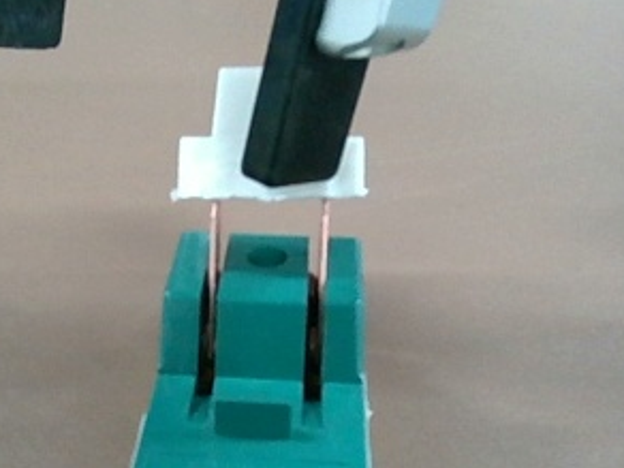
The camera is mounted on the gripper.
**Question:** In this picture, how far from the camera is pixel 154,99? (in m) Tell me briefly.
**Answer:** The camera is 0.40 m from pixel 154,99.

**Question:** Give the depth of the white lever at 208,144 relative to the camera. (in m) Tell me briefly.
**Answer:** 0.18 m, roughly.

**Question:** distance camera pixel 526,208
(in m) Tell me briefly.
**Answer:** Close to 0.32 m.

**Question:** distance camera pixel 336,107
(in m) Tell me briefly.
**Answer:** Its depth is about 0.17 m.

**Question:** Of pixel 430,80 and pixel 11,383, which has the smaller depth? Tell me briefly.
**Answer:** Pixel 11,383 sits closer.

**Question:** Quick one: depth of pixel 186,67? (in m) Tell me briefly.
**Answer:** Its depth is about 0.44 m.

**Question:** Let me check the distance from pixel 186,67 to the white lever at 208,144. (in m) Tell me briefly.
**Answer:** About 0.27 m.

